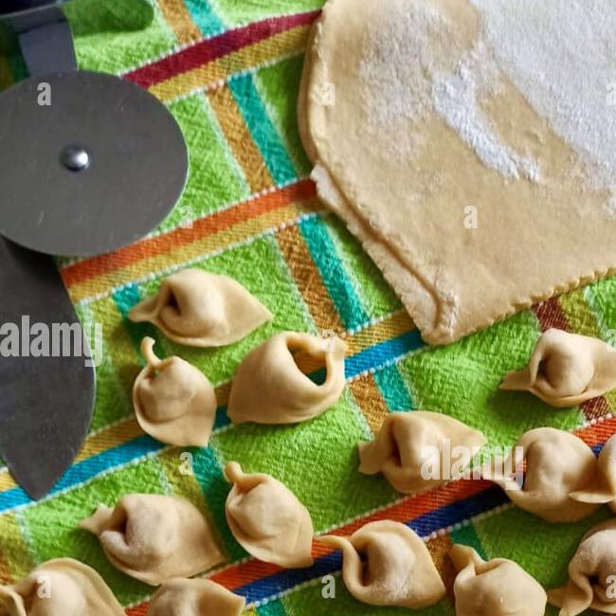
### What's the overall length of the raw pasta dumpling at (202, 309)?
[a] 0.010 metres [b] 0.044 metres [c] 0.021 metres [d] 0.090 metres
b

